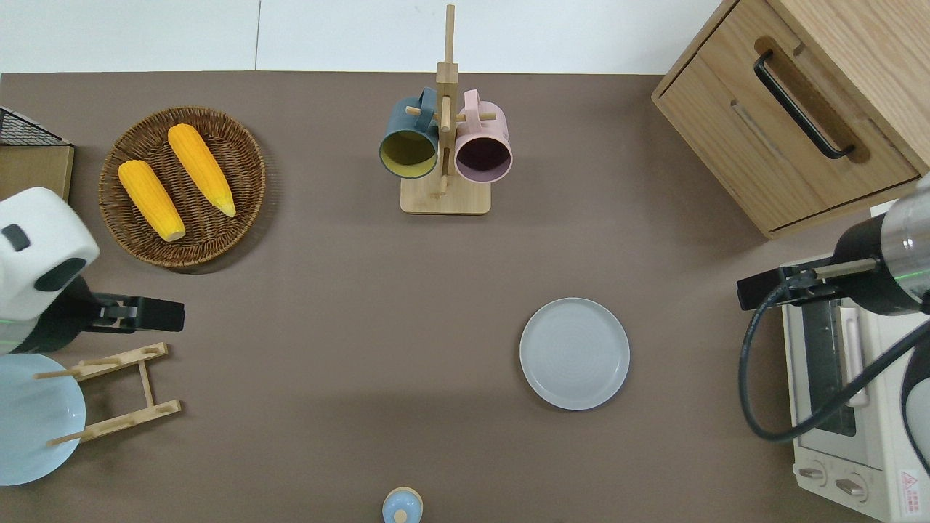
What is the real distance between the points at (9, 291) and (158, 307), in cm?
12.6
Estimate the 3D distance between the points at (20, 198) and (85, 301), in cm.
9.6
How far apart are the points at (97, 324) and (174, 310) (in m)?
0.06
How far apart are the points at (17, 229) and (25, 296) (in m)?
0.04
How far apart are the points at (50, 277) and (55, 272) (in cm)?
0.4
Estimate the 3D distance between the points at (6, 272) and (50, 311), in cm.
5.5
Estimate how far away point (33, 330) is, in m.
0.36
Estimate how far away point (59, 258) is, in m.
0.34
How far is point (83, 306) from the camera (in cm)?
40.2
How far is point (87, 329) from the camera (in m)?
0.43
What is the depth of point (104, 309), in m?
0.43
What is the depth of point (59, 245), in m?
0.34
